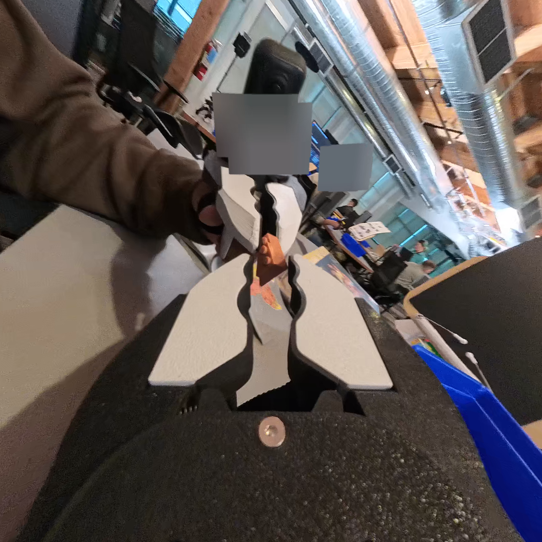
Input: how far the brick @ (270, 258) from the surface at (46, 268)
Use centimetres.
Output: approx. 22.0 centimetres
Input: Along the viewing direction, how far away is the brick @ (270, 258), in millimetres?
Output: approx. 137 millimetres
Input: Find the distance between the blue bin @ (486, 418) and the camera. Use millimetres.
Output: approx. 330 millimetres
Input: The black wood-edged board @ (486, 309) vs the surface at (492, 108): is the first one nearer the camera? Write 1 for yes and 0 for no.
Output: 1
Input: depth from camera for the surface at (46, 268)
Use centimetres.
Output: approx. 21.2 centimetres
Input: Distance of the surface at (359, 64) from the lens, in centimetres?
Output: approx. 434.9 centimetres
